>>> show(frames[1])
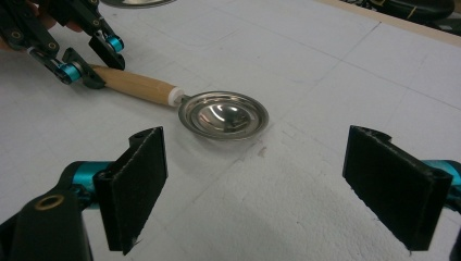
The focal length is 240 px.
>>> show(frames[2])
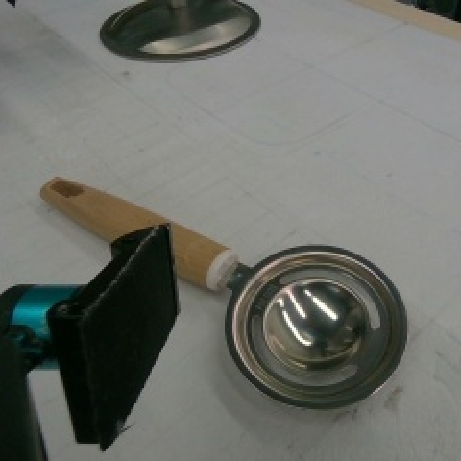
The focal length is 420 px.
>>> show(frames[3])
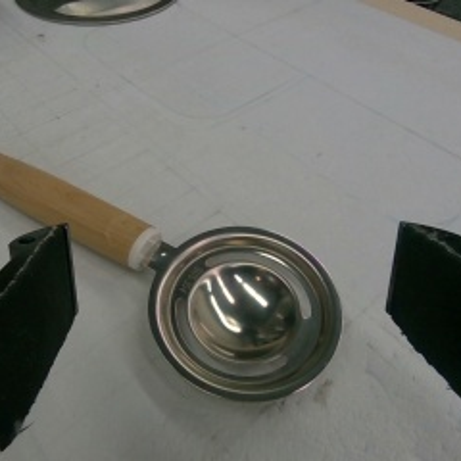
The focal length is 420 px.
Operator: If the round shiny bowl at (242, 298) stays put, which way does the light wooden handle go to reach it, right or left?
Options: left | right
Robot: right
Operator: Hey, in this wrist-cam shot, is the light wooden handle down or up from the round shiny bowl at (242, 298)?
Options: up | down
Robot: up
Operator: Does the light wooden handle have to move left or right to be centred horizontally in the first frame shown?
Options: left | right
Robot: right
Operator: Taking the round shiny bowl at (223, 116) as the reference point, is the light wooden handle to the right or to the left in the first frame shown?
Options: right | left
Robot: left
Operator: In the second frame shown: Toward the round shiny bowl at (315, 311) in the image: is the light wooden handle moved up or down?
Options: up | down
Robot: down
